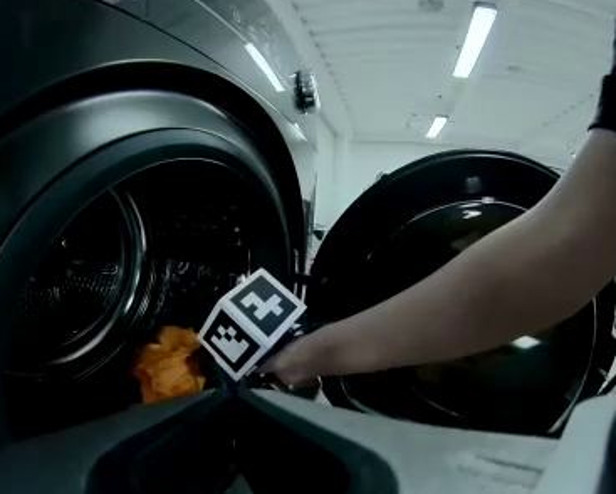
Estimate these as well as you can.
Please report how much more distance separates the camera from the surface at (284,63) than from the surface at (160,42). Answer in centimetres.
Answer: 16.6 cm
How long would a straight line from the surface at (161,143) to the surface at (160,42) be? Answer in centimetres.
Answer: 5.6 cm
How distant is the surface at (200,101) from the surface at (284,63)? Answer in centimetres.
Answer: 17.1 cm
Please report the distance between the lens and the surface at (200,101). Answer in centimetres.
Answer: 14.8 cm
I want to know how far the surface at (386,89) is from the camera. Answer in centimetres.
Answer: 359.1 cm
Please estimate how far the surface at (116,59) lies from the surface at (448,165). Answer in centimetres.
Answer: 35.3 cm
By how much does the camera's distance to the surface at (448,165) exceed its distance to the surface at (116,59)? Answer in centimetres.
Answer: 23.9 cm
